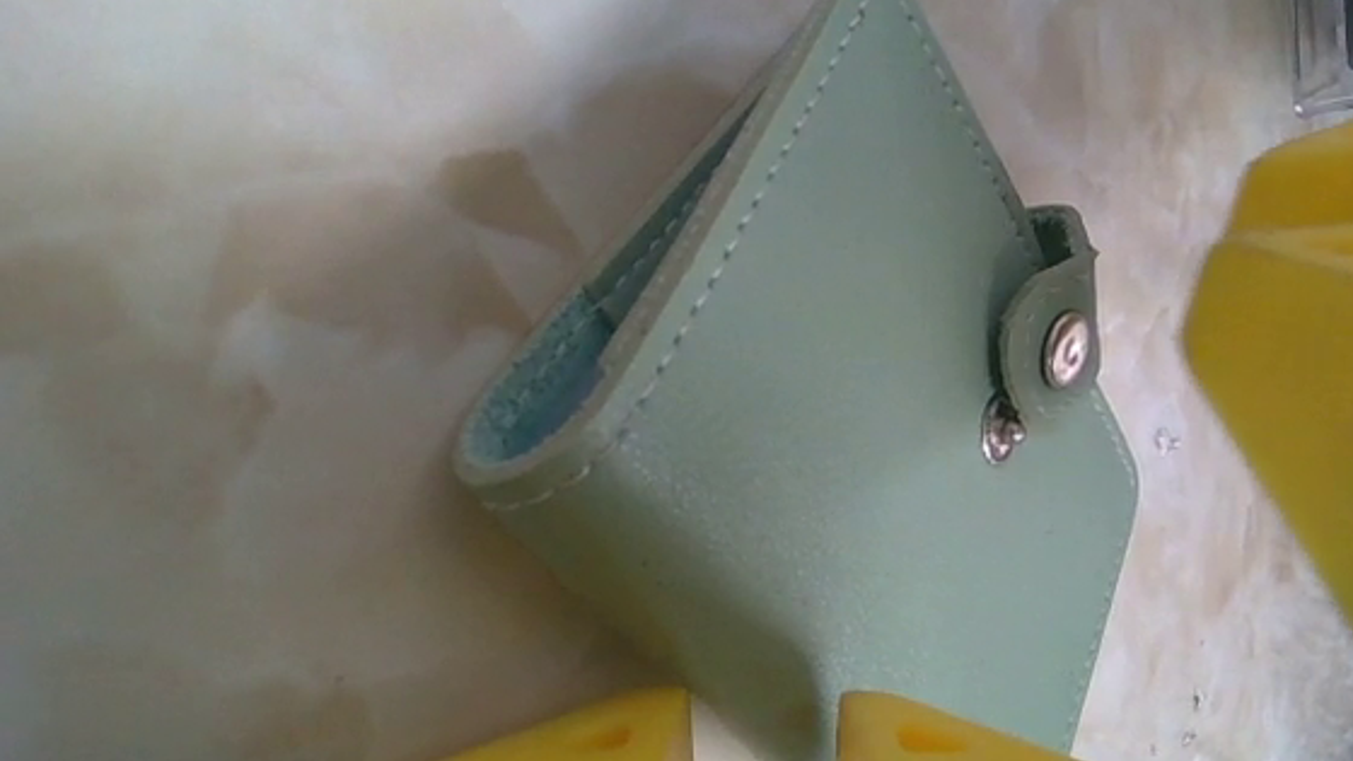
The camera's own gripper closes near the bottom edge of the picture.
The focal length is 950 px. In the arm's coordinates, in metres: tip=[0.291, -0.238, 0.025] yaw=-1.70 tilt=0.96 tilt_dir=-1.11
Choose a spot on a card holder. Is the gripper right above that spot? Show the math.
Card holder: at (820, 426)
Where the gripper would land: (765, 734)
Gap right in the picture ≈ 0.001 m
Gap up in the picture ≈ 0.030 m
Picture right, in the arm's axes = (cos(yaw), sin(yaw)) = (cos(-1.70), sin(-1.70)) = (-0.129, -0.992)
Picture up, in the arm's axes = (-sin(yaw), cos(yaw)) = (0.992, -0.129)
Move = gap right × picture right + gap up × picture up = 0.001 × (-0.129, -0.992) + 0.030 × (0.992, -0.129) = (0.030, -0.005) m
New position = tip + move = (0.291, -0.238) + (0.030, -0.005) = (0.321, -0.243) m
Length of the move = √(0.030² + (-0.005)²) = 0.030 m
Lined up (within 0.02 m)? 0.030 ≥ 0.02, so no
